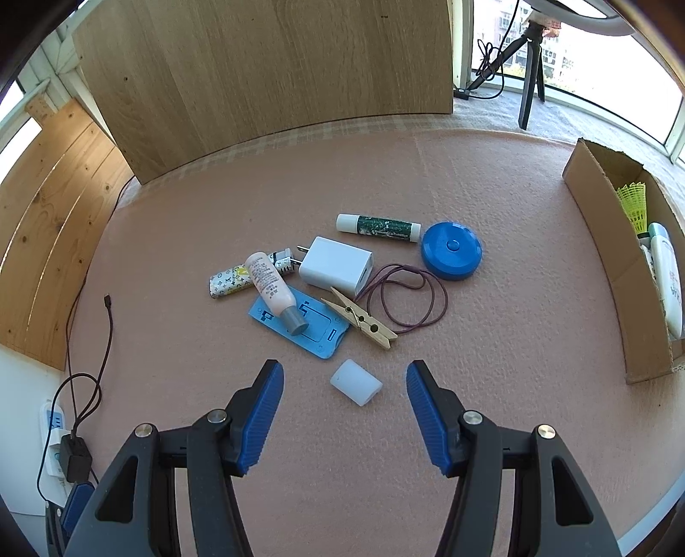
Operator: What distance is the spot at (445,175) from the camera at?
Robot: 239mm
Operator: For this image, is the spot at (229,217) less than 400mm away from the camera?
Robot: yep
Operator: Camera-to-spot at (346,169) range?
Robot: 263mm
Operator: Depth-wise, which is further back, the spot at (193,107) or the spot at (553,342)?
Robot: the spot at (193,107)
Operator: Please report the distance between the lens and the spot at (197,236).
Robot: 264mm
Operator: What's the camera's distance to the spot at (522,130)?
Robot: 262mm
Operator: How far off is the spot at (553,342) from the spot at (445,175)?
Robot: 191mm
